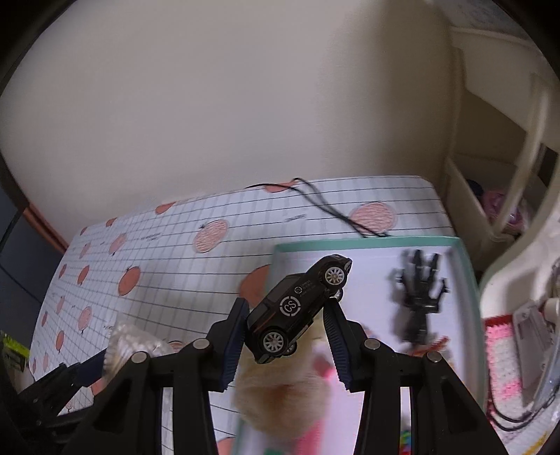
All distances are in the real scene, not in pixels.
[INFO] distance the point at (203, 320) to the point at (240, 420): 14 cm
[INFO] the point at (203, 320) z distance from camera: 26 cm
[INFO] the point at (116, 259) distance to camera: 40 cm
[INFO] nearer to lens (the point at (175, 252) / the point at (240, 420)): The point at (240, 420)
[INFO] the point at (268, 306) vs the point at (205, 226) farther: The point at (205, 226)
